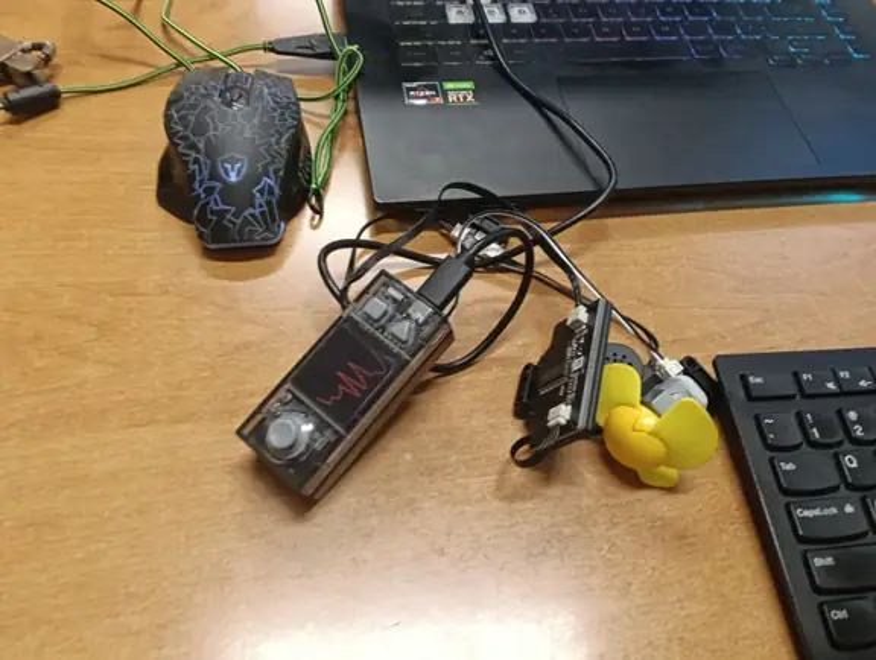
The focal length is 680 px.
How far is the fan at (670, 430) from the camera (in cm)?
27.1
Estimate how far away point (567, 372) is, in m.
0.282
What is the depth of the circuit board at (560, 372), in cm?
28.9
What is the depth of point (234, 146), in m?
0.331
